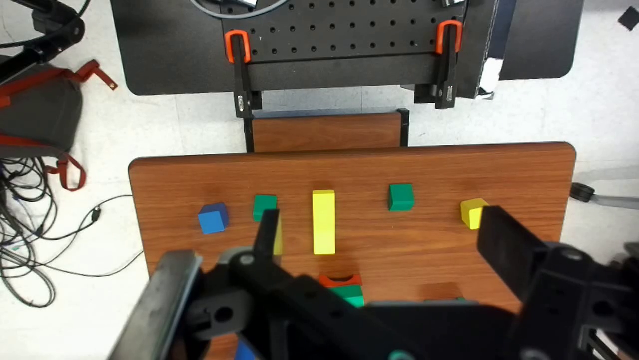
Which way sideways should the blue block near (211, 215) move so that it sits halfway across the photo horizontally?
right
From the viewpoint of the camera, is the blue block near (211, 215) to the right or left of the green block near (400, 190)?
left
With the gripper camera view in mind, would the blue block near (211, 215) be narrower than 2 centimeters?
no
The green block near (400, 190) narrower than 6.6 centimeters?
yes
